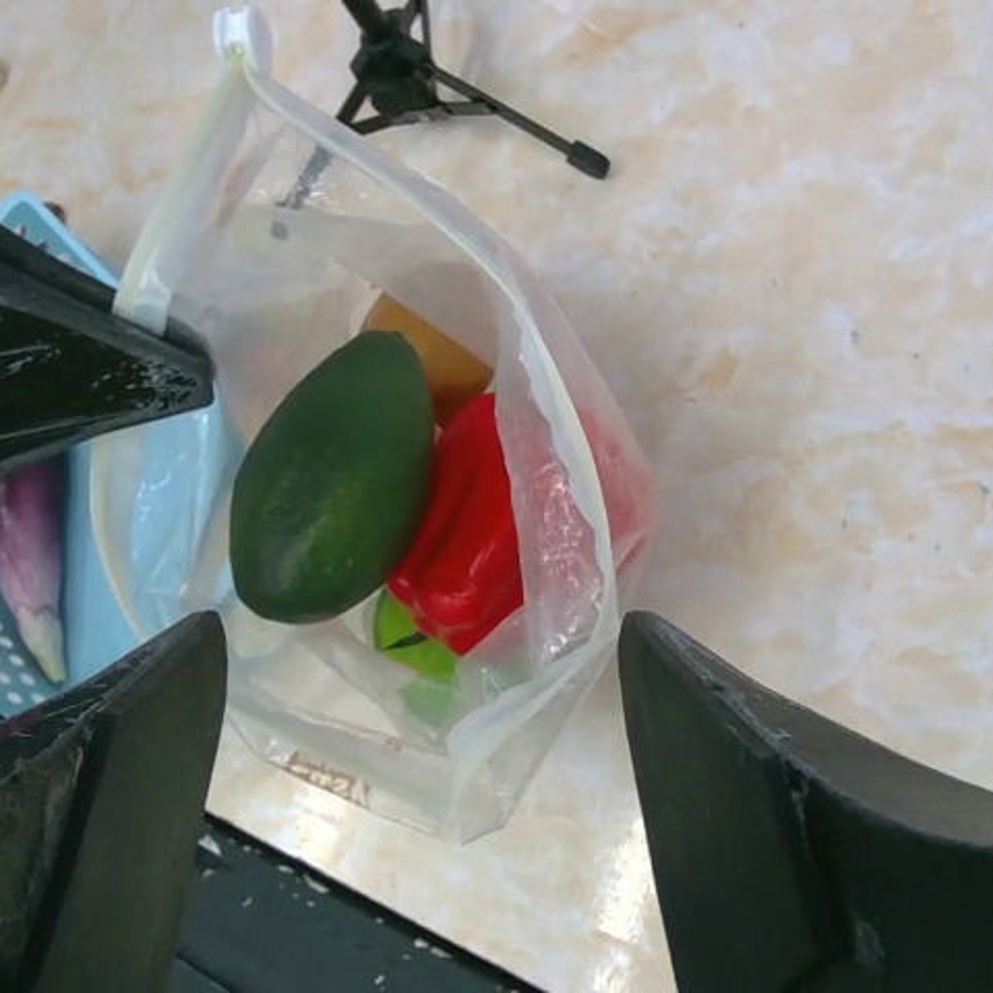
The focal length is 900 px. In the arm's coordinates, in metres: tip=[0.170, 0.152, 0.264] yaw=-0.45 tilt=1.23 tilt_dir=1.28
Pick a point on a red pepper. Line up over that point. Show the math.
Red pepper: at (460, 578)
Spot straight below the gripper: (537, 676)
Offset right in the picture ≈ -0.025 m
Offset up in the picture ≈ 0.029 m
Picture right, in the arm's axes = (cos(yaw), sin(yaw)) = (cos(-0.45), sin(-0.45)) = (0.900, -0.435)
Picture up, in the arm's axes = (-sin(yaw), cos(yaw)) = (0.435, 0.900)
Move = offset right × picture right + offset up × picture up = -0.025 × (0.900, -0.435) + 0.029 × (0.435, 0.900) = (-0.010, 0.037) m
Goal = tip + move = (0.170, 0.152) + (-0.010, 0.037) = (0.160, 0.189) m
Length of the move = √((-0.010)² + 0.037²) = 0.038 m
Already lined up (within 0.02 m)? 0.038 ≥ 0.02, so no
